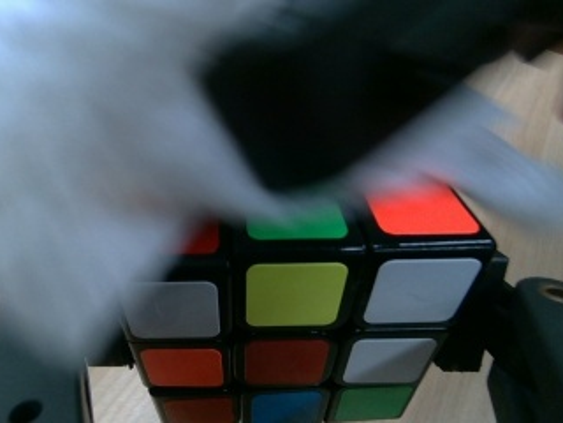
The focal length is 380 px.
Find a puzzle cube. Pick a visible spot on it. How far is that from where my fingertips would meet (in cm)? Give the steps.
Where the fingertips would meet: at (262, 218), depth ≈ 11.2 cm
Puzzle cube: at (296, 309), depth ≈ 6.5 cm
Ahead = object depth - fingertip depth = 6.5 - 11.2 = -4.7 cm
Right of the fingertips ≈ 0.2 cm
Down from the fingertips ≈ 1.5 cm
Total distance = √(ahead² + right² + down²) = √((-4.7)² + 0.2² + 1.5²) = 4.9 cm
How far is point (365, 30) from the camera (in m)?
0.05
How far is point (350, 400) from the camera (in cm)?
8.2
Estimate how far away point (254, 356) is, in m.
0.07
